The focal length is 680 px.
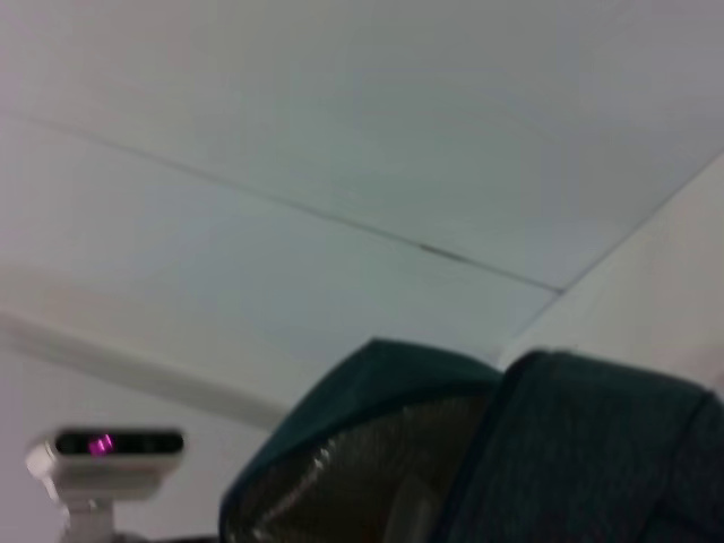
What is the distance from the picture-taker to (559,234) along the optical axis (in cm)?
56.0

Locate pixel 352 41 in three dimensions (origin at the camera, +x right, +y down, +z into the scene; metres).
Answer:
(-0.011, -0.145, 0.430)

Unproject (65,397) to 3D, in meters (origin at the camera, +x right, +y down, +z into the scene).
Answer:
(-0.520, 0.212, 1.181)

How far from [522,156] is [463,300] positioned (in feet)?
0.739

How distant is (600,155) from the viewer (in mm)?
473

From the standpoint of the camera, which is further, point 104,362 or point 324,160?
point 104,362

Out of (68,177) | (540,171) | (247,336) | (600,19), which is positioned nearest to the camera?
(600,19)

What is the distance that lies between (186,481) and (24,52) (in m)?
0.861

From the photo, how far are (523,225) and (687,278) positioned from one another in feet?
0.427

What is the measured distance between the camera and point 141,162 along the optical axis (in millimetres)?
609

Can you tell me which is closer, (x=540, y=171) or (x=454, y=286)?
(x=540, y=171)

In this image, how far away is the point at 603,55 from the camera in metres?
0.402

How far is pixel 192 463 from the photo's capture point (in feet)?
3.921

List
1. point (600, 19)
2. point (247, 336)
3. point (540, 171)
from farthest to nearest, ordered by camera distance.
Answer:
point (247, 336), point (540, 171), point (600, 19)

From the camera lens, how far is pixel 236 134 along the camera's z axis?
1.772ft

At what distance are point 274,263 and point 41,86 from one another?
0.887 ft

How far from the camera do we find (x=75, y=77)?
1.723 ft

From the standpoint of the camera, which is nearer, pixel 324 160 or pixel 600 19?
pixel 600 19

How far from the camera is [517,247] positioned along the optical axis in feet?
1.925

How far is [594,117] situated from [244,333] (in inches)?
23.14

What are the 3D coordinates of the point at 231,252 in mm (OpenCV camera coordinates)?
(-145, -22, 718)

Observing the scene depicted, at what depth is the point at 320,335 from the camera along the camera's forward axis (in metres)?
0.853

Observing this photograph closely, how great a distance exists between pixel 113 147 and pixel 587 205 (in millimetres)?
398
